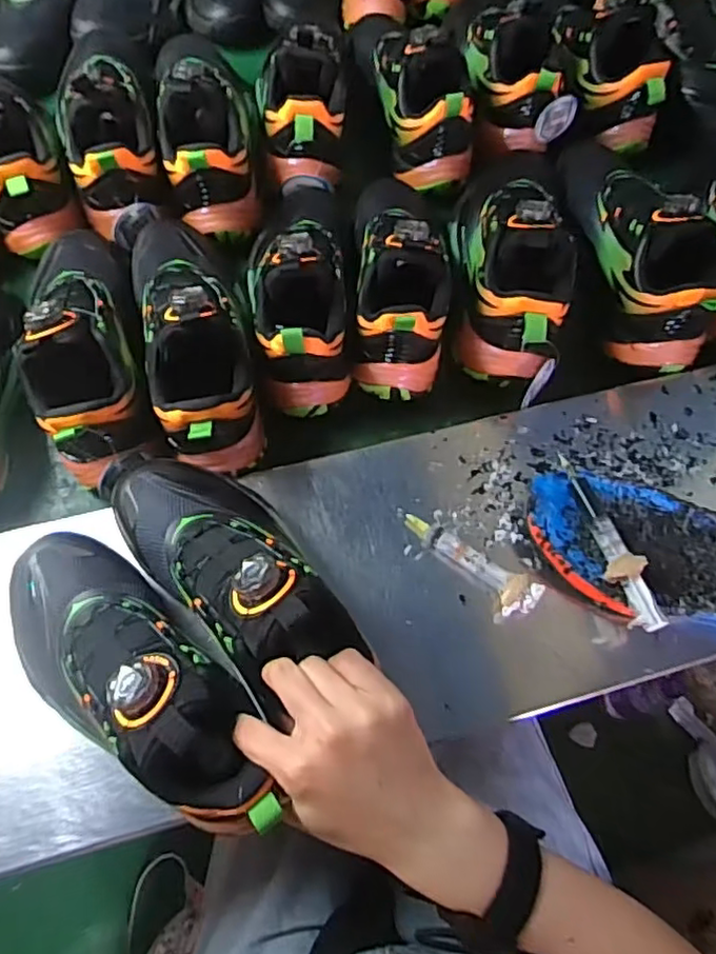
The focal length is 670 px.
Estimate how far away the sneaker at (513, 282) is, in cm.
60.5
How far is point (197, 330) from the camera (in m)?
0.51
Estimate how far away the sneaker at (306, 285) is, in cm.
58.0
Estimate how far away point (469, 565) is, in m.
0.50
